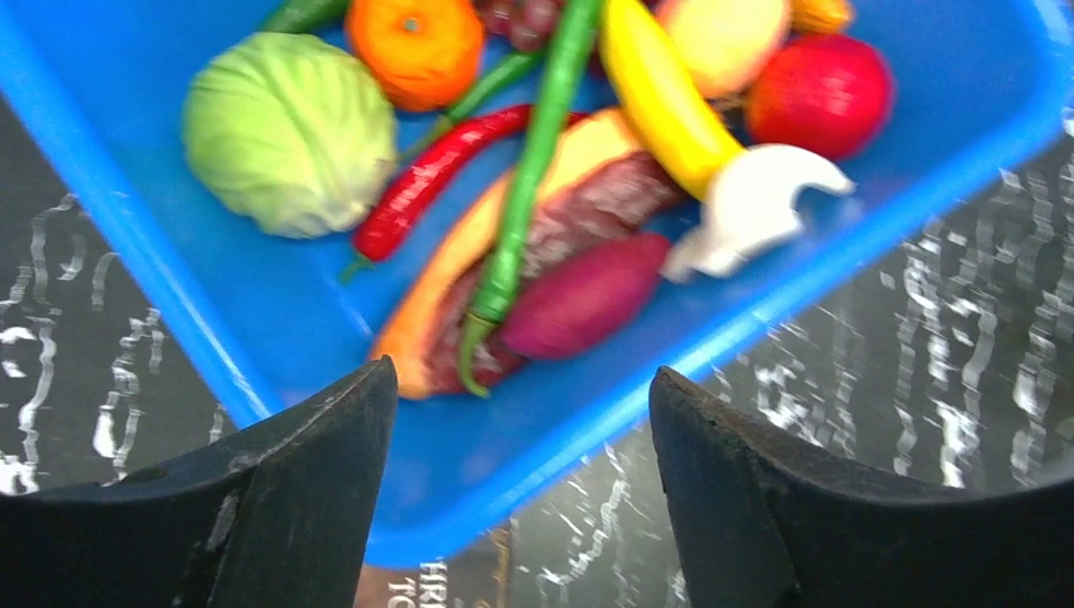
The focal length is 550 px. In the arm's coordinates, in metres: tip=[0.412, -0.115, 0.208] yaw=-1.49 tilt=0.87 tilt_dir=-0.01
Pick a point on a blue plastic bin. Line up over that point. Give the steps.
Blue plastic bin: pixel (101, 57)
Spot straight below the gripper: (493, 340)
Gap right in the image ≈ -0.172 m
Gap up in the image ≈ 0.127 m
Image right, in the arm's axes = (cos(yaw), sin(yaw)) = (cos(-1.49), sin(-1.49)) = (0.081, -0.997)
Image up, in the arm's axes = (-sin(yaw), cos(yaw)) = (0.997, 0.081)
Move = gap right × image right + gap up × image up = -0.172 × (0.081, -0.997) + 0.127 × (0.997, 0.081) = (0.113, 0.182) m
Goal = tip + move = (0.412, -0.115) + (0.113, 0.182) = (0.525, 0.067) m
Distance to move = √(0.113² + 0.182²) = 0.214 m
Already lined up (within 0.02 m)? 0.214 ≥ 0.02, so no
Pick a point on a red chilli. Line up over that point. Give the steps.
Red chilli: pixel (416, 189)
Spot straight below the gripper: (493, 340)
Gap right in the image ≈ -0.043 m
Gap up in the image ≈ 0.085 m
Image right, in the arm's axes = (cos(yaw), sin(yaw)) = (cos(-1.49), sin(-1.49)) = (0.081, -0.997)
Image up, in the arm's axes = (-sin(yaw), cos(yaw)) = (0.997, 0.081)
Move = gap right × image right + gap up × image up = -0.043 × (0.081, -0.997) + 0.085 × (0.997, 0.081) = (0.081, 0.050) m
Goal = tip + move = (0.412, -0.115) + (0.081, 0.050) = (0.493, -0.065) m
Distance to move = √(0.081² + 0.050²) = 0.095 m
Already lined up (within 0.02 m)? 0.095 ≥ 0.02, so no
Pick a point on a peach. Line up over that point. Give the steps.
Peach: pixel (728, 32)
Spot straight below the gripper: (493, 340)
Gap right in the image ≈ 0.121 m
Gap up in the image ≈ 0.163 m
Image right, in the arm's axes = (cos(yaw), sin(yaw)) = (cos(-1.49), sin(-1.49)) = (0.081, -0.997)
Image up, in the arm's axes = (-sin(yaw), cos(yaw)) = (0.997, 0.081)
Move = gap right × image right + gap up × image up = 0.121 × (0.081, -0.997) + 0.163 × (0.997, 0.081) = (0.172, -0.107) m
Goal = tip + move = (0.412, -0.115) + (0.172, -0.107) = (0.584, -0.222) m
Distance to move = √(0.172² + (-0.107)²) = 0.203 m
Already lined up (within 0.02 m)? 0.203 ≥ 0.02, so no
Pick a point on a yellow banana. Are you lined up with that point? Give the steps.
Yellow banana: pixel (692, 145)
Spot straight below the gripper: (493, 340)
Gap right in the image ≈ 0.105 m
Gap up in the image ≈ 0.106 m
Image right, in the arm's axes = (cos(yaw), sin(yaw)) = (cos(-1.49), sin(-1.49)) = (0.081, -0.997)
Image up, in the arm's axes = (-sin(yaw), cos(yaw)) = (0.997, 0.081)
Move = gap right × image right + gap up × image up = 0.105 × (0.081, -0.997) + 0.106 × (0.997, 0.081) = (0.114, -0.096) m
Goal = tip + move = (0.412, -0.115) + (0.114, -0.096) = (0.526, -0.211) m
Distance to move = √(0.114² + (-0.096)²) = 0.149 m
Lined up (within 0.02 m)? 0.149 ≥ 0.02, so no
